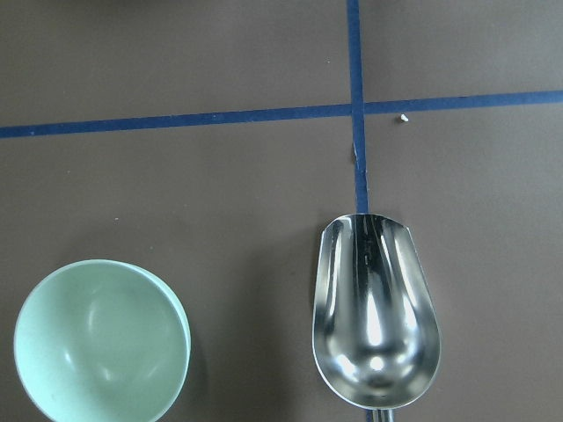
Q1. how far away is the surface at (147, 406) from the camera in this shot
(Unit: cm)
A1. 33 centimeters.

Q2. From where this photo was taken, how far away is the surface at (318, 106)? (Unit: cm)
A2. 35 centimeters.

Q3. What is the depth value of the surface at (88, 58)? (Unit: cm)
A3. 36 centimeters.

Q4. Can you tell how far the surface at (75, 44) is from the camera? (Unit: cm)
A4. 36 centimeters.

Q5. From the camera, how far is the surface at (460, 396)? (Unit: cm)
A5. 34 centimeters.

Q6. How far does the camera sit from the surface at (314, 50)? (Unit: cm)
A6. 35 centimeters.

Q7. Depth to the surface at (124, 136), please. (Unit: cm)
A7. 36 centimeters.

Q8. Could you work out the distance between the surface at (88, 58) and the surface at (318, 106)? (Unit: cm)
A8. 21 centimeters.

